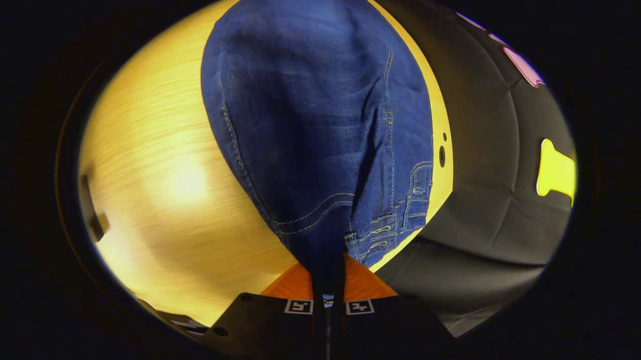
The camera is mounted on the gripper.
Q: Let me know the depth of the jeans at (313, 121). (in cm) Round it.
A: 12 cm
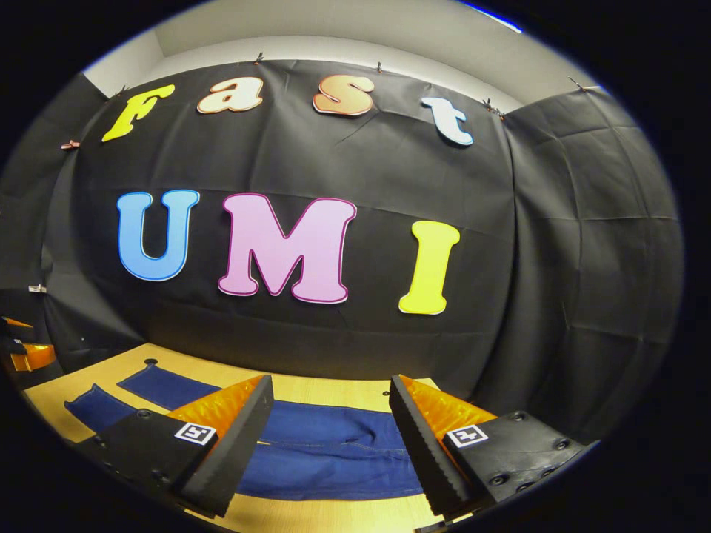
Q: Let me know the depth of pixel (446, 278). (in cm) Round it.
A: 72 cm
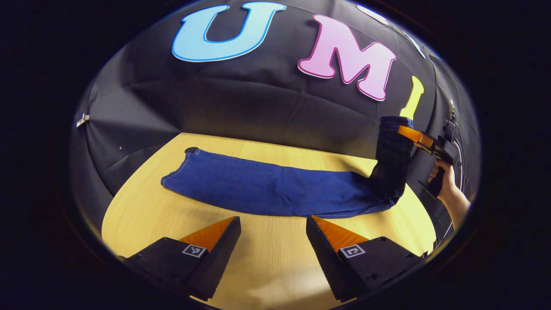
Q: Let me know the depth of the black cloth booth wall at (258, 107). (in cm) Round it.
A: 41 cm
